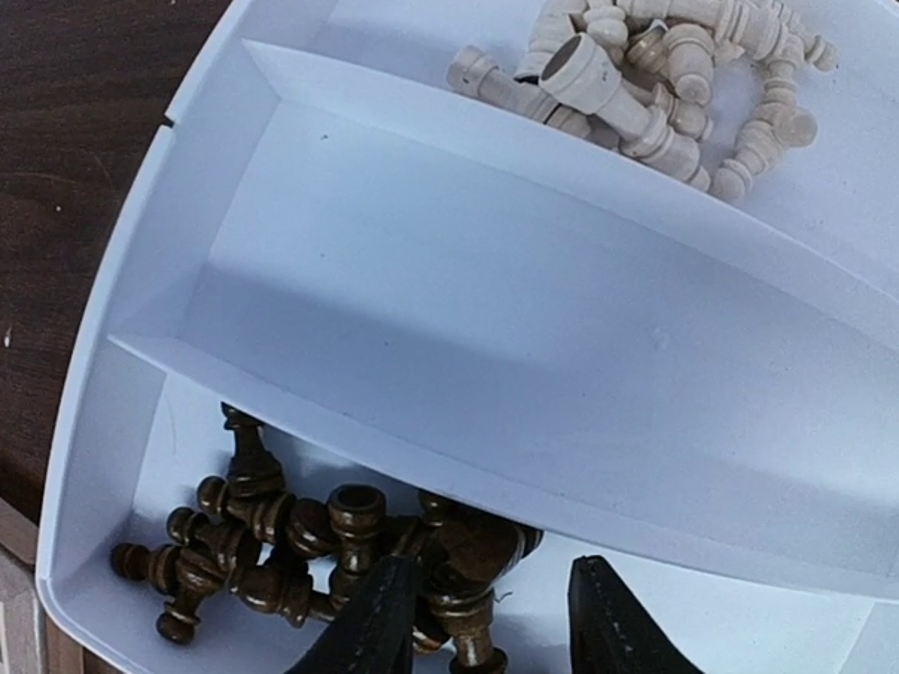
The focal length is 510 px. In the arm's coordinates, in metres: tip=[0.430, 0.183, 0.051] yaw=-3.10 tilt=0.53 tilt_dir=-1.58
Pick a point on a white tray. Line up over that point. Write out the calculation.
White tray: at (471, 305)
Spot straight below the gripper: (490, 559)
Error right in the image ≈ -0.003 m
Error up in the image ≈ 0.061 m
Image right, in the arm's axes = (cos(yaw), sin(yaw)) = (cos(-3.10), sin(-3.10)) = (-0.999, -0.042)
Image up, in the arm's axes = (-sin(yaw), cos(yaw)) = (0.042, -0.999)
Move = error right × image right + error up × image up = -0.003 × (-0.999, -0.042) + 0.061 × (0.042, -0.999) = (0.006, -0.061) m
Goal = tip + move = (0.430, 0.183) + (0.006, -0.061) = (0.436, 0.122) m
Length of the move = √(0.006² + (-0.061)²) = 0.061 m
Lined up before the move (within 0.02 m)? 0.061 ≥ 0.02, so no
